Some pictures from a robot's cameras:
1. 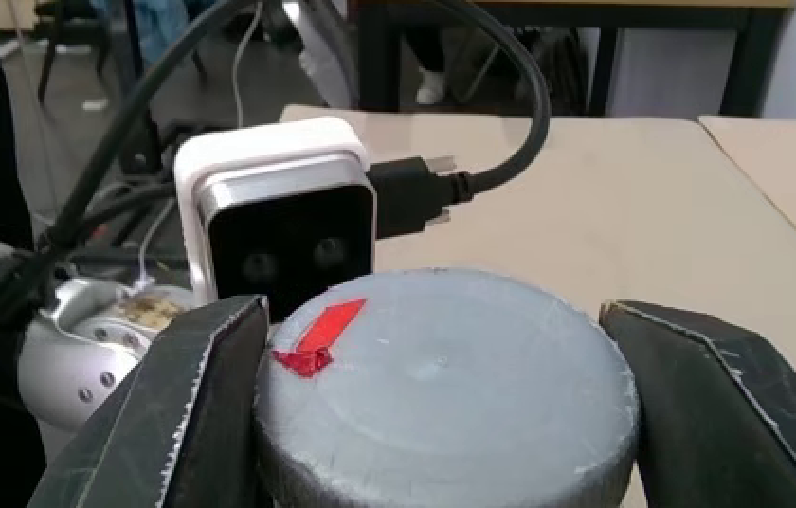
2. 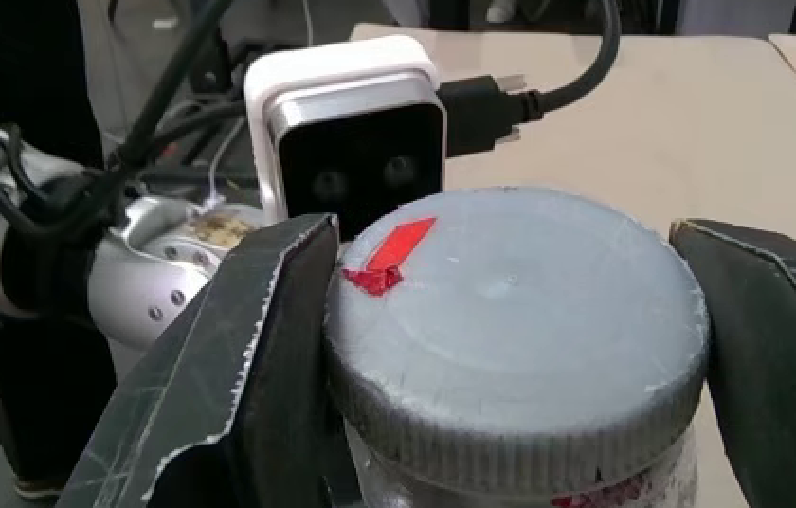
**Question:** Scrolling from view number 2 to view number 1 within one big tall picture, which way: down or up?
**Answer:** up

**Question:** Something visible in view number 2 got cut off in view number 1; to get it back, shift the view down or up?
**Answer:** down

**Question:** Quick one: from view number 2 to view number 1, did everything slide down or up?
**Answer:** down

